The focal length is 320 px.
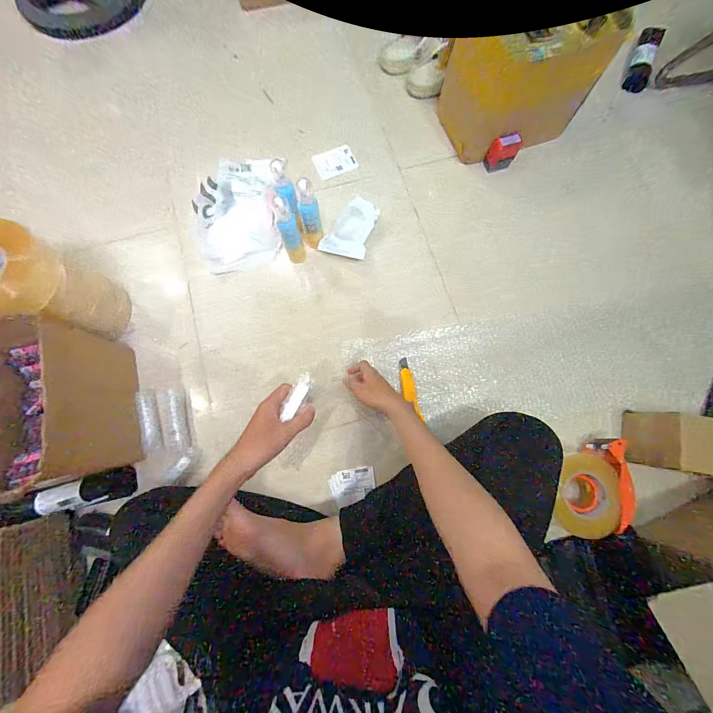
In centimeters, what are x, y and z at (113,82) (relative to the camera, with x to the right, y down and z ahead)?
(-71.2, -80.2, 94.6)

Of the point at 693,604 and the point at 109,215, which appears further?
the point at 109,215

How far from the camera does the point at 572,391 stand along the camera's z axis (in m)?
0.689

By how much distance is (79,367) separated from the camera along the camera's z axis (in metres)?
0.614

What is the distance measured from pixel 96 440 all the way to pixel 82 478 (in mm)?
70

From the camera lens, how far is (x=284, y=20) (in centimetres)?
98.1

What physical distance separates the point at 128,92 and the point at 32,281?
0.769 m

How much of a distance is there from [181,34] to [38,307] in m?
0.981

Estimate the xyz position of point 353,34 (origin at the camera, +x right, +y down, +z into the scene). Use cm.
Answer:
(-0.8, -95.8, 96.2)

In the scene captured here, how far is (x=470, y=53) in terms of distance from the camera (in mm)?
779

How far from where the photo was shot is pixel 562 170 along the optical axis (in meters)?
0.845

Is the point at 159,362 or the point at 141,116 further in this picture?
the point at 141,116

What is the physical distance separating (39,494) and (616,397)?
112.1cm

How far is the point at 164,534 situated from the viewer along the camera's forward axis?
36.7 centimetres

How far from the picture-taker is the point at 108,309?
0.683 m

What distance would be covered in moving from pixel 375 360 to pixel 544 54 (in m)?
0.750

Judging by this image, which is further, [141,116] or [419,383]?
[141,116]

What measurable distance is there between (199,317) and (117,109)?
0.753 metres

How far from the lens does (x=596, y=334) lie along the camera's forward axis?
28.01 inches

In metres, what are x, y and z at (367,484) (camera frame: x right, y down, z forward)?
(0.022, 0.261, 0.658)

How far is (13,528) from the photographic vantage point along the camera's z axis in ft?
1.740
